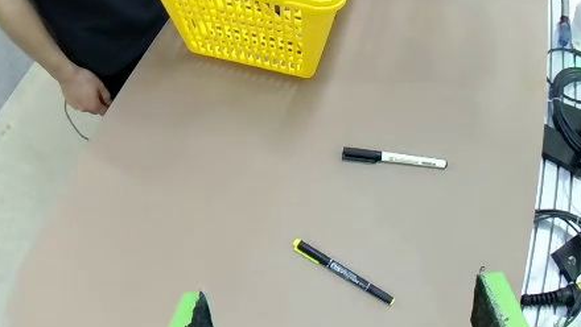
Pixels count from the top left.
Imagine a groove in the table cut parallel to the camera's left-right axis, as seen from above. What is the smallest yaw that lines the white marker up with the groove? 6 degrees.
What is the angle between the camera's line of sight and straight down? 26 degrees.
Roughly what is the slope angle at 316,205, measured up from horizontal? 0 degrees.
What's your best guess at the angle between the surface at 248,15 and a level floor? 82 degrees.
